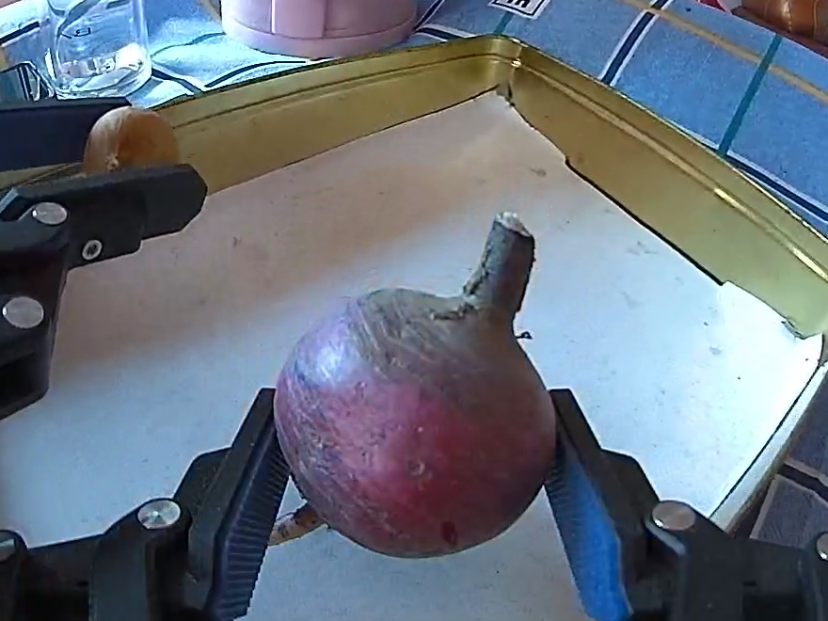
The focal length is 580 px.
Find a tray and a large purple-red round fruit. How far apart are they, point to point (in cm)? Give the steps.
Tray: at (741, 248), depth ≈ 19.4 cm
Large purple-red round fruit: at (412, 410), depth ≈ 8.5 cm
Difference in the image plane ≈ 12.8 cm
Depth difference = 19.4 - 8.5 = 10.9 cm
Straight-line distance = sqrt(difference in the image plane^2 + depth difference^2) = sqrt(12.8^2 + 10.9^2) = 16.8 cm
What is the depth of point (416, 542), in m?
0.09
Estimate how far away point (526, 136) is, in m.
0.26
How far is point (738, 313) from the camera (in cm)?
19.6
